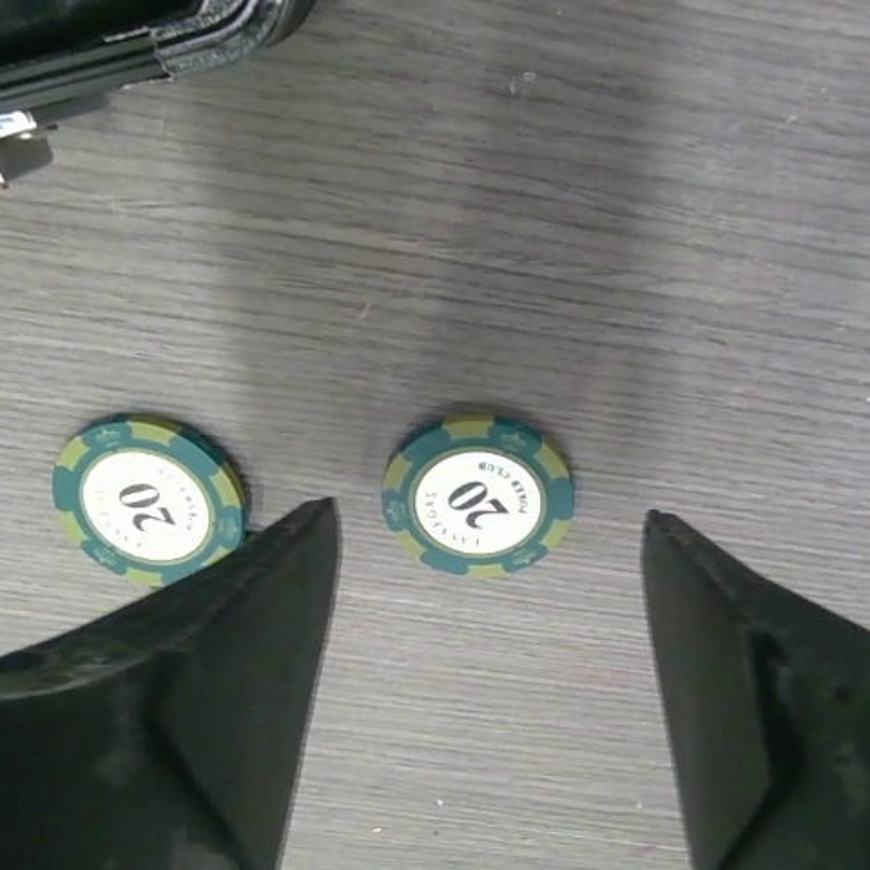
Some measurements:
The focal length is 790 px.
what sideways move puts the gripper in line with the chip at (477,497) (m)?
0.002 m to the left
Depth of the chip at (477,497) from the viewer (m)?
~0.164 m
